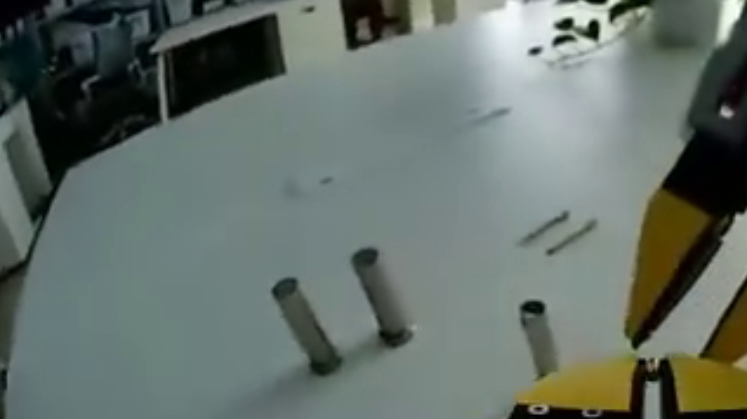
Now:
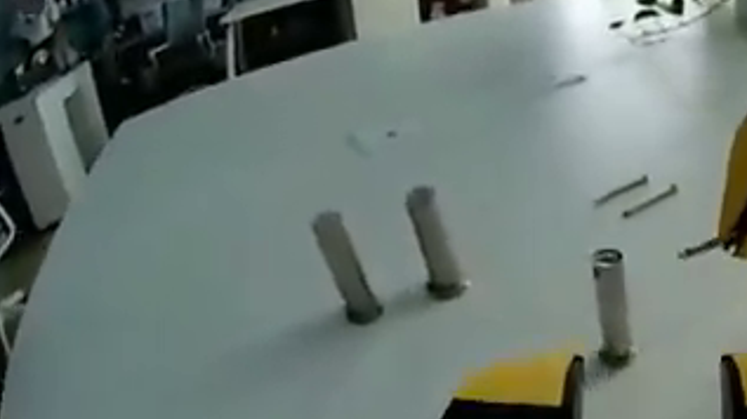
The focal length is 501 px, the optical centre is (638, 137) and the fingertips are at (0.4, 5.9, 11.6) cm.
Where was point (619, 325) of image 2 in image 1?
[548, 364]
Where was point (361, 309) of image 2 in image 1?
[323, 361]
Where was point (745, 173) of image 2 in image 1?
[662, 253]
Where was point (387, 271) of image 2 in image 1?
[343, 326]
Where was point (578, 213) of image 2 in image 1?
[506, 253]
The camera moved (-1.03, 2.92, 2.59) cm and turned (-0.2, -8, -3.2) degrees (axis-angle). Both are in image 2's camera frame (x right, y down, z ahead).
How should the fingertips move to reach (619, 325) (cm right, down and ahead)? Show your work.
In image 1: (548, 364)
Lens distortion: too large to triangulate
Depth by eye ≈ 21.6 cm
Right of the camera ≈ -0.9 cm
Down from the camera ≈ 8.6 cm
Offset = (right, down, depth) − fingertips = (-0.9, 8.6, 21.6) − (0.4, 5.9, 11.6) = (-1.3, 2.7, 10.0) cm
Between the fingers? no
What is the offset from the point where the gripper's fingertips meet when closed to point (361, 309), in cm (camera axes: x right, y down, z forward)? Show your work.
In image 1: (323, 361)
Lens distortion: too large to triangulate
Depth by eye ≈ 23.9 cm
Right of the camera ≈ -15.7 cm
Down from the camera ≈ 9.7 cm
Offset = (right, down, depth) − fingertips = (-15.7, 9.7, 23.9) − (0.4, 5.9, 11.6) = (-16.1, 3.8, 12.3) cm
Between the fingers? no
